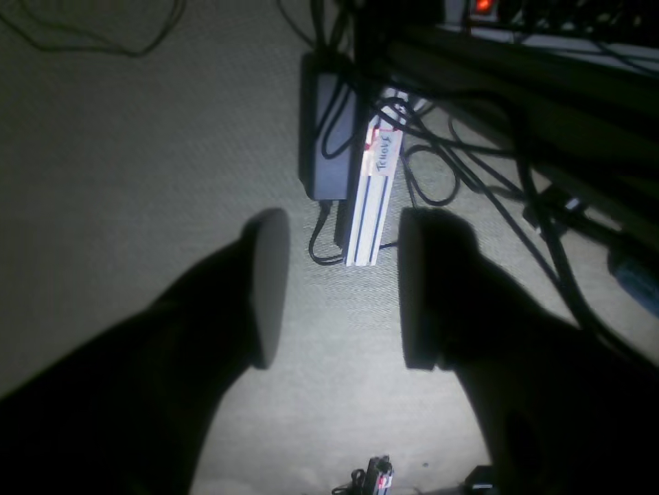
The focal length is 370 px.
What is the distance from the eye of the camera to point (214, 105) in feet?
1.832

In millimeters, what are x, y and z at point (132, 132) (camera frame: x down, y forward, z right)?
(-168, 564, -285)

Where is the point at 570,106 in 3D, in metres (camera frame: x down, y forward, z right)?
(-0.075, 0.191, 0.129)

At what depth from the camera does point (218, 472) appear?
1115mm

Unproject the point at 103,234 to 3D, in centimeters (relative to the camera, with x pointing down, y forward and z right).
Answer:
(-2.2, 64.5, -37.4)

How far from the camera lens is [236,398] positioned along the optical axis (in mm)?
935

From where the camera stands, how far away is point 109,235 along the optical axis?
25.46 inches

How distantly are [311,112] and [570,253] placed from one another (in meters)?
0.692

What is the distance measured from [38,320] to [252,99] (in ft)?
1.896

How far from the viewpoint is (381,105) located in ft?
1.723

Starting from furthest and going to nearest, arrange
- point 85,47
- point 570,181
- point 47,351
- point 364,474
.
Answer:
point 364,474
point 47,351
point 85,47
point 570,181

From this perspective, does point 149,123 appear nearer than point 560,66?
No

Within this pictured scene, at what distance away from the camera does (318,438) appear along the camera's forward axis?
108.8 centimetres

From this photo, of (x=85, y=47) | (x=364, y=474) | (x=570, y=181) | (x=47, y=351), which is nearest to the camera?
(x=570, y=181)

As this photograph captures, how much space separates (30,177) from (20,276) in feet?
0.638

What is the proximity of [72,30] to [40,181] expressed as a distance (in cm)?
22.5

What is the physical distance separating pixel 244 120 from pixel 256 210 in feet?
0.503

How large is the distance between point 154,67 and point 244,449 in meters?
0.978

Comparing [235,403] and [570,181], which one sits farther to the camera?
[235,403]

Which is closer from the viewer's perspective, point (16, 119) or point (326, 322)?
point (16, 119)

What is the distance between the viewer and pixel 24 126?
1.778 ft

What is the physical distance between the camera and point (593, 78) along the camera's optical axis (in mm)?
183

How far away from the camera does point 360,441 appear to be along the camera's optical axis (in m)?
1.132
